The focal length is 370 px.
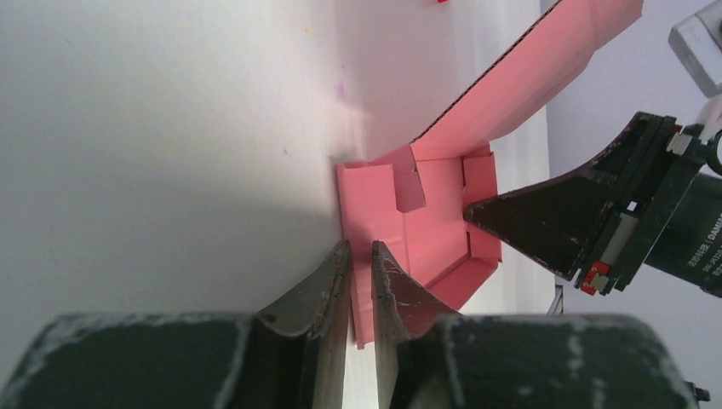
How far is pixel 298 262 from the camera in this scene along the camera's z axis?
13.5 centimetres

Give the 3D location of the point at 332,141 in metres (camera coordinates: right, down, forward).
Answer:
(-0.013, -0.027, 0.154)

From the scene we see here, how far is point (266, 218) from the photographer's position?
0.124 m

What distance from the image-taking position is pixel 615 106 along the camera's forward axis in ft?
1.993

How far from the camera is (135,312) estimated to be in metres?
0.089

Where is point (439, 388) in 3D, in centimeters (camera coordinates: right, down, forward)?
(0.8, 1.8, 3.7)

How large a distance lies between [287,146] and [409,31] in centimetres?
12.8

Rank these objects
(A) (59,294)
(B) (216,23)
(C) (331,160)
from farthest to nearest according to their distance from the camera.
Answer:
1. (C) (331,160)
2. (B) (216,23)
3. (A) (59,294)

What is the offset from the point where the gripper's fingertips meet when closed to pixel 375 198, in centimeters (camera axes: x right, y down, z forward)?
(0.7, -2.1, 1.1)

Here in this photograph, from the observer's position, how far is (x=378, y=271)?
0.109 metres

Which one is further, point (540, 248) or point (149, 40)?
point (540, 248)

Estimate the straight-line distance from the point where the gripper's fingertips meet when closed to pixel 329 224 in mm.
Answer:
16

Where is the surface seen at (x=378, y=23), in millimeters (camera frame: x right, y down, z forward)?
(8, -94, 188)

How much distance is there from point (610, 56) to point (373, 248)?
67.5cm

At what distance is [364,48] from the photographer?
0.176 meters

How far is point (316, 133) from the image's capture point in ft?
0.478

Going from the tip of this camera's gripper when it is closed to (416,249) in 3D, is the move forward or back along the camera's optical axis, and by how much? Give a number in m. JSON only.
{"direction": "forward", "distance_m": 0.060}

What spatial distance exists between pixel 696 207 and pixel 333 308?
198 millimetres

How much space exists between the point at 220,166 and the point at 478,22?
1.012ft

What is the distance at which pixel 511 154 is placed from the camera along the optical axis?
1.353 ft

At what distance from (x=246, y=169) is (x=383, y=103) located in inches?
3.74

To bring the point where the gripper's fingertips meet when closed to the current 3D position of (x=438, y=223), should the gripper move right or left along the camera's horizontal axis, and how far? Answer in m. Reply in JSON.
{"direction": "right", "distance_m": 0.049}

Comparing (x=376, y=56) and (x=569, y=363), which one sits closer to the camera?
(x=569, y=363)

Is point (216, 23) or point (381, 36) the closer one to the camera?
point (216, 23)

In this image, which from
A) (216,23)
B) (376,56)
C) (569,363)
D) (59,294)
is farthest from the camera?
(376,56)

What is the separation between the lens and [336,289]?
0.316 feet

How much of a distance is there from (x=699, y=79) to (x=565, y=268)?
0.121m
